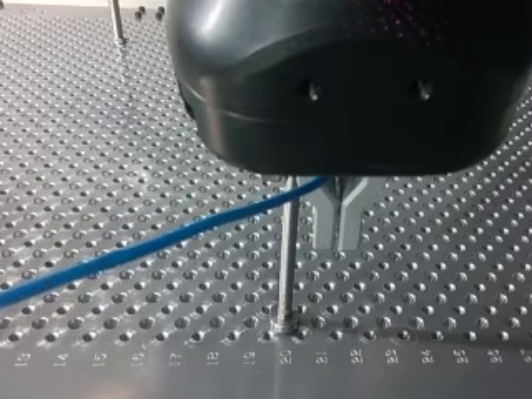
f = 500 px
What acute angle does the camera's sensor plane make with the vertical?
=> 35°.
